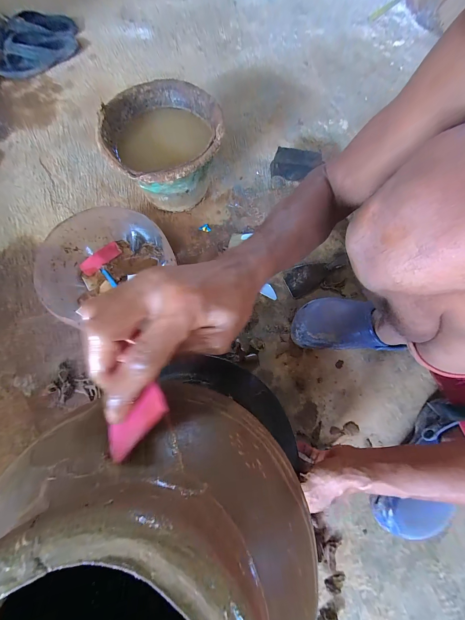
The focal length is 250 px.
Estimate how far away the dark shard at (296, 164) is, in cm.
63.7
